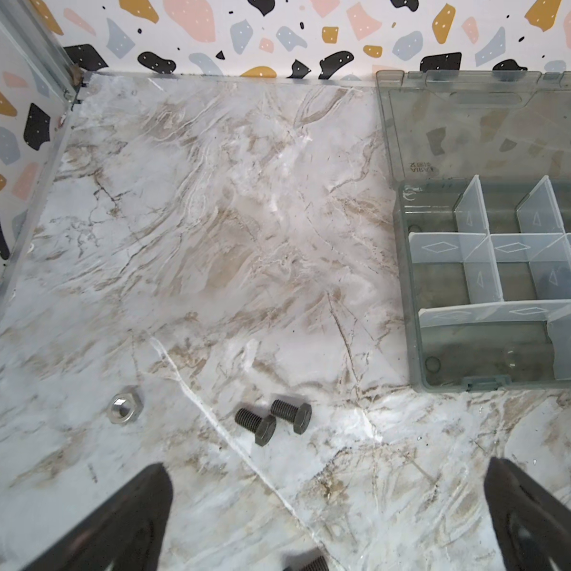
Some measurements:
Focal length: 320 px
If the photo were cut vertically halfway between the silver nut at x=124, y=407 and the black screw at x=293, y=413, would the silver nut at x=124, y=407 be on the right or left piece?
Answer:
left
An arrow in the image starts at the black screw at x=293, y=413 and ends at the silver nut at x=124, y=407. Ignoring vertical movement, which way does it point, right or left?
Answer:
left
